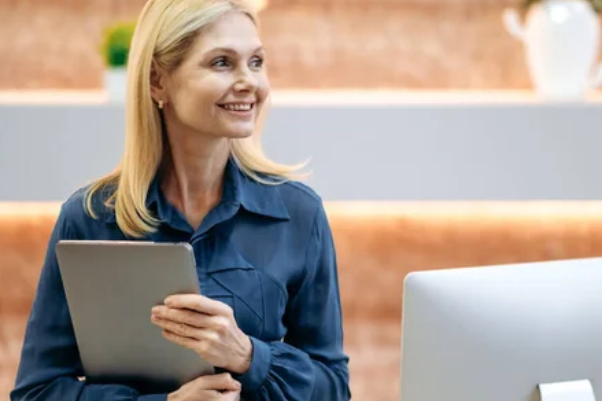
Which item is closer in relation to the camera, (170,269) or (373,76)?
(170,269)

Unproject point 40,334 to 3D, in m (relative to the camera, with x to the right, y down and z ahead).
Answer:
(-0.38, 0.20, 2.84)

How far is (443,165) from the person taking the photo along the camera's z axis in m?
4.84

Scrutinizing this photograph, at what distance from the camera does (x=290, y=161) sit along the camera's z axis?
190 inches

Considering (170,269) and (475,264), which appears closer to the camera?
(170,269)

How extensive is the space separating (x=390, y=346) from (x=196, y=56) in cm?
296

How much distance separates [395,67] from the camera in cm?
534

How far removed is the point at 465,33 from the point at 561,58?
0.54 m

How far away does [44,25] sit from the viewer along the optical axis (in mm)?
5268

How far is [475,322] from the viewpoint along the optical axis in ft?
8.67

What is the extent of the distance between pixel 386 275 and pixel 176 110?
2.72 meters

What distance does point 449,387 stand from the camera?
8.73ft

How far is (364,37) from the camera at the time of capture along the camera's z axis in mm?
5324

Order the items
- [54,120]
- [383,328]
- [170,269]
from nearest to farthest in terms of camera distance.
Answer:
[170,269]
[54,120]
[383,328]

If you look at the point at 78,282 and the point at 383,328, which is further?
the point at 383,328

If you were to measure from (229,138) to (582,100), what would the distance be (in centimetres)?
216

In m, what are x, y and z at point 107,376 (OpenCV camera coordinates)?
(-0.28, 0.25, 2.74)

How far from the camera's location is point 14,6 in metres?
5.25

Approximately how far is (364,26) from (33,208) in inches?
41.8

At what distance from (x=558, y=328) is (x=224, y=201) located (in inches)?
22.1

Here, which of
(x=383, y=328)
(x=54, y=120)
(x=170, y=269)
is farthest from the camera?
(x=383, y=328)

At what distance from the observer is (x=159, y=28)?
9.26 feet

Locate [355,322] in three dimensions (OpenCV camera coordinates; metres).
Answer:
(0.16, 0.36, 5.64)
